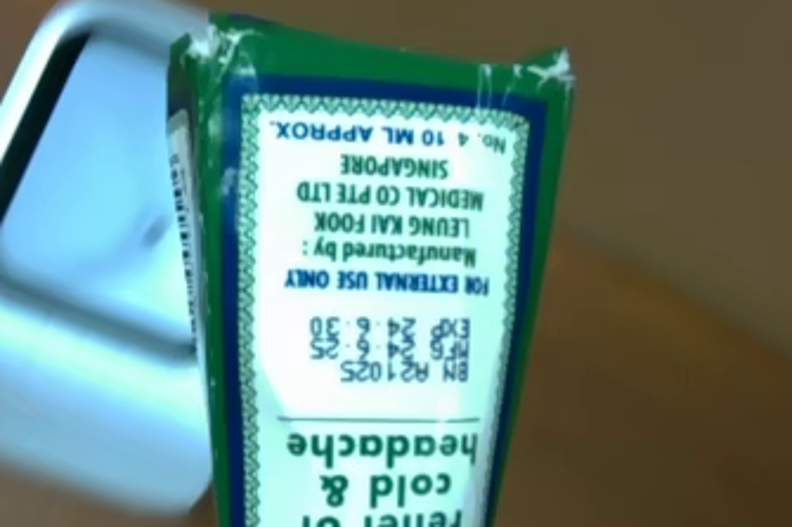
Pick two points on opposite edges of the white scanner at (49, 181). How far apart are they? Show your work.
True span ≈ 13.7 cm
Edge pixels: (48, 15), (53, 479)
Apparent span = √((53 − 48)² + (479 − 15)²) = 464 px
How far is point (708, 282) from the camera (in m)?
0.353
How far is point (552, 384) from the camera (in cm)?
32.0
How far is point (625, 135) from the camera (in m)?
0.305
